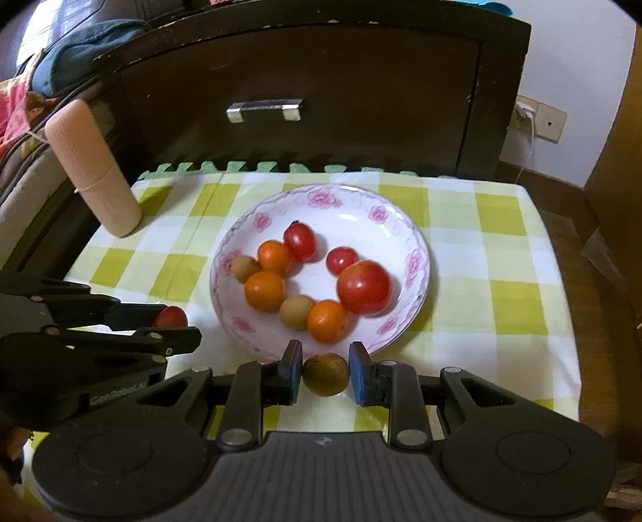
Query: quick one: does the ribbed beige cylinder move right or left to get to the white floral-rimmed plate @ <357, 218>?
Result: Right
Query: In comparison to the small brown fruit @ <326, 376>, how is the white floral-rimmed plate @ <357, 218> placed relative to the camera: farther or closer?
Result: Farther
Query: Across the image, toward the small brown fruit @ <326, 376>, which way does the ribbed beige cylinder need to go? Left or right?
Result: Right
Query: Is the ribbed beige cylinder a place that the small brown fruit @ <326, 376> reaches by moving closer to the camera or farther from the camera?
Result: Farther
